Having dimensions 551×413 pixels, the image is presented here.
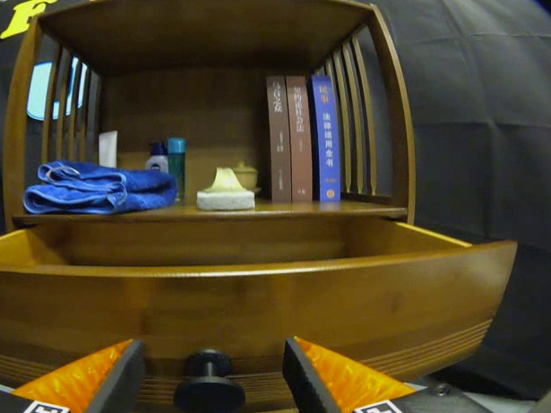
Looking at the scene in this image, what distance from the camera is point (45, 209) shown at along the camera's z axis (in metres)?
0.29

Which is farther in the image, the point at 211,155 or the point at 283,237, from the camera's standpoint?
the point at 211,155

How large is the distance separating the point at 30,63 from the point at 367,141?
54.1 cm

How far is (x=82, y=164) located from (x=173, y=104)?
30.1 cm

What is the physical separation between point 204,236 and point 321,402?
1.113 ft

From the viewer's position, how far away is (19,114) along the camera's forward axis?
262mm

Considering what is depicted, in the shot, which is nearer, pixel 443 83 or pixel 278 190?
pixel 278 190

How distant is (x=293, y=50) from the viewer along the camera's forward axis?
0.55 metres

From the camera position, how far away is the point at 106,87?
580mm

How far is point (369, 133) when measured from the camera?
0.46 m

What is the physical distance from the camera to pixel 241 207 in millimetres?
353

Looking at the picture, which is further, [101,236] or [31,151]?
[31,151]

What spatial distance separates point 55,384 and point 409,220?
395mm

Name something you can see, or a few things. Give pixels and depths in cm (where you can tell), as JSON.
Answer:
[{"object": "countertop", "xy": [282, 209], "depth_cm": 36.6}, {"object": "wooden drawer", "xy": [210, 306]}, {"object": "dark round knob", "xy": [208, 382]}]

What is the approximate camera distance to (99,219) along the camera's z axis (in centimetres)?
29.2

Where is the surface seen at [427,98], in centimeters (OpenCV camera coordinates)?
(54.1, -42.4, 84.8)

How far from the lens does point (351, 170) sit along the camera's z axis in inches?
21.11

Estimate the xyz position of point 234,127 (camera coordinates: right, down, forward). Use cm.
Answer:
(-8.9, -21.0, 65.2)
